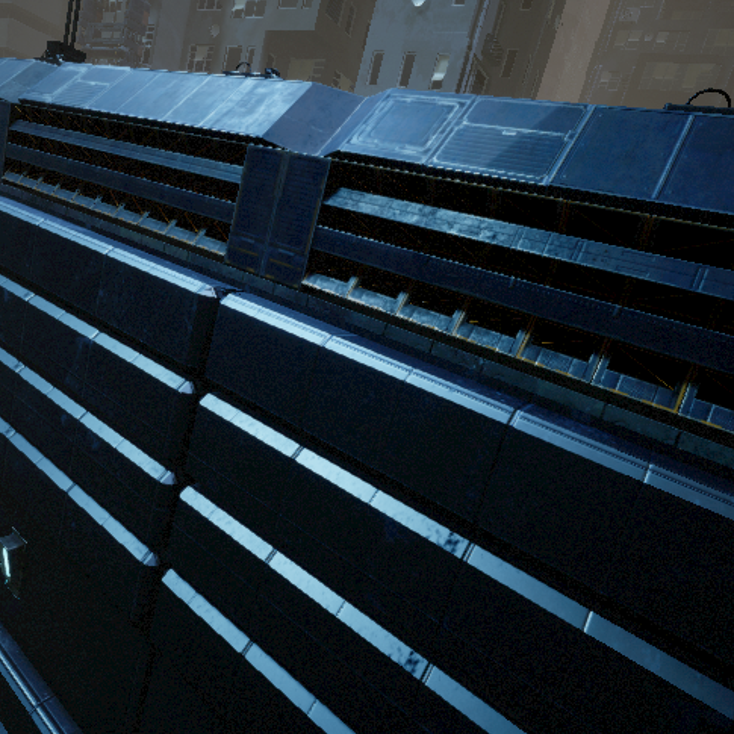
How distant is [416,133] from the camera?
3902 millimetres

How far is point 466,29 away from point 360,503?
1937 centimetres

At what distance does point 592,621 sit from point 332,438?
199cm

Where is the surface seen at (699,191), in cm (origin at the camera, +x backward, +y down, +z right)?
(-283, -106, 201)

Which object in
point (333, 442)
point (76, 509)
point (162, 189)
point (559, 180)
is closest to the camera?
point (559, 180)

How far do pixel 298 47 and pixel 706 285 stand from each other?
1019 inches

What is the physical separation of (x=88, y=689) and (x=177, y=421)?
4009mm

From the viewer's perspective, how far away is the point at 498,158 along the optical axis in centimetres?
347

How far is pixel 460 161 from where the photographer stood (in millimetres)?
3573

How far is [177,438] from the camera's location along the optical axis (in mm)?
4711

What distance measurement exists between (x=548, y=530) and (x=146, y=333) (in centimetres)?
399

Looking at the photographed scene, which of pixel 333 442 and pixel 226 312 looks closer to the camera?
pixel 333 442

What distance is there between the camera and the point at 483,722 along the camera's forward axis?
3.19 meters

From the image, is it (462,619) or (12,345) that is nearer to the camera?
(462,619)

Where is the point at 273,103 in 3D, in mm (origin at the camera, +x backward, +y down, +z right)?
(-4830, -2696, -953)

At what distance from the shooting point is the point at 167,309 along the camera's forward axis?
4.61 m

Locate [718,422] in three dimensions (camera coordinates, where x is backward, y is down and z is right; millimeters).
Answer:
(-2744, 315, 2008)

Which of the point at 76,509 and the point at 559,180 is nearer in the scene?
the point at 559,180

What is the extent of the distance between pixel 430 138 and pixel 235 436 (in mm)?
2973

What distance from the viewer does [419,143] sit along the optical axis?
383cm

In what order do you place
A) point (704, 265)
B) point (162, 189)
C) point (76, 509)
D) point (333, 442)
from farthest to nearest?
point (76, 509)
point (162, 189)
point (333, 442)
point (704, 265)

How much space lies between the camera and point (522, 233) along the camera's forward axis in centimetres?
328

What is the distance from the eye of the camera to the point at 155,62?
24.4 metres
